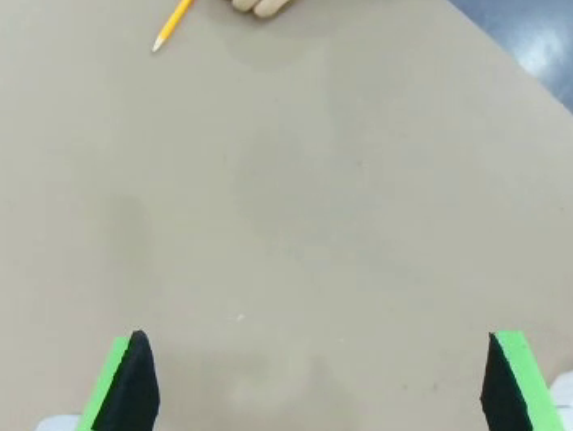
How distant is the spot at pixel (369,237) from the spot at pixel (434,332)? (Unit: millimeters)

The distance from the spot at pixel (434,332) to the spot at pixel (369,237) is 93 millimeters.

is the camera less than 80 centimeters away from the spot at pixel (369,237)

Yes.

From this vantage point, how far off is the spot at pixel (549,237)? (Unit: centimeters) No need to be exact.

The distance between the lens and the spot at pixel (549,237) is 49 centimeters.

